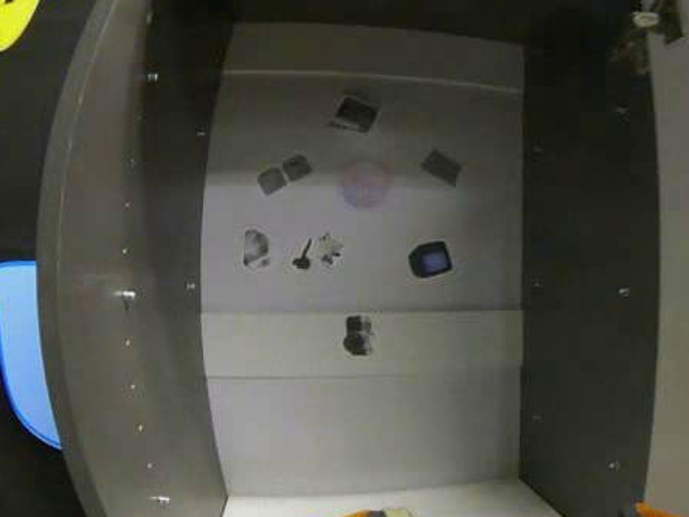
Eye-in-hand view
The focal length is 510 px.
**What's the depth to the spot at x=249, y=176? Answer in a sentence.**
Relative to the camera, the spot at x=249, y=176 sits at a depth of 55.5 cm.

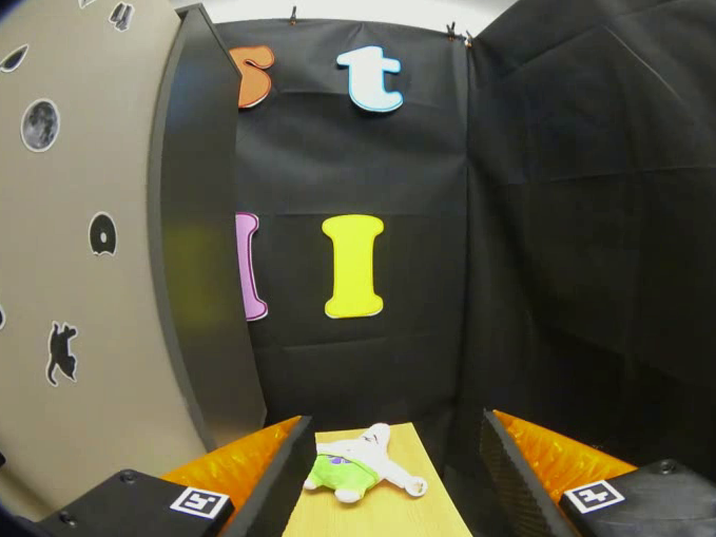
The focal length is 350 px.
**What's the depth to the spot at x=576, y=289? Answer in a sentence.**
Relative to the camera, the spot at x=576, y=289 sits at a depth of 54.0 cm.

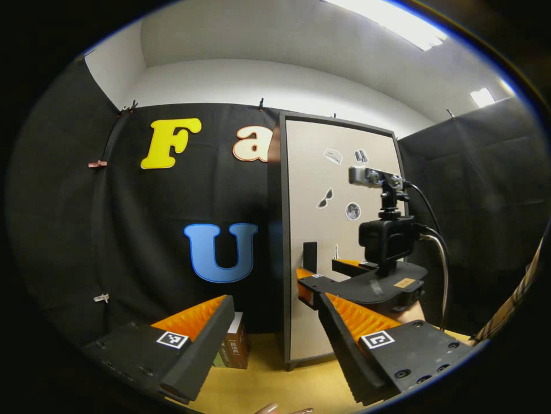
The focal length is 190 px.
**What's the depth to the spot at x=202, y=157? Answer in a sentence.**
Relative to the camera, the spot at x=202, y=157 sits at a depth of 78.1 cm.

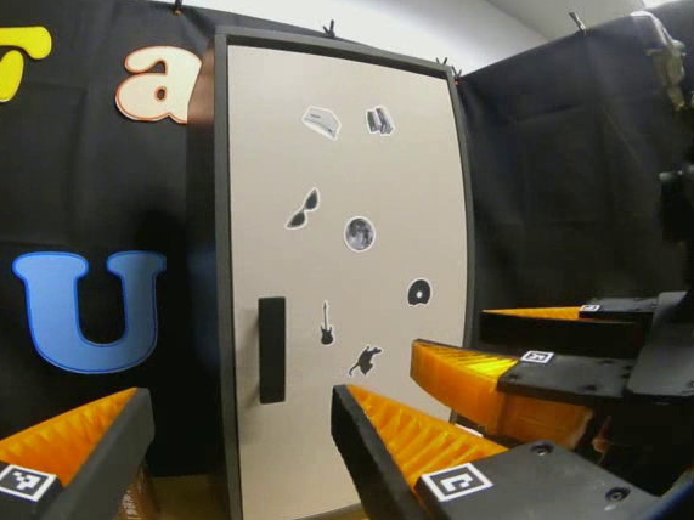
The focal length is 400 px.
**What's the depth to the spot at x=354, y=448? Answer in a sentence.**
Relative to the camera, the spot at x=354, y=448 sits at a depth of 12.1 cm.

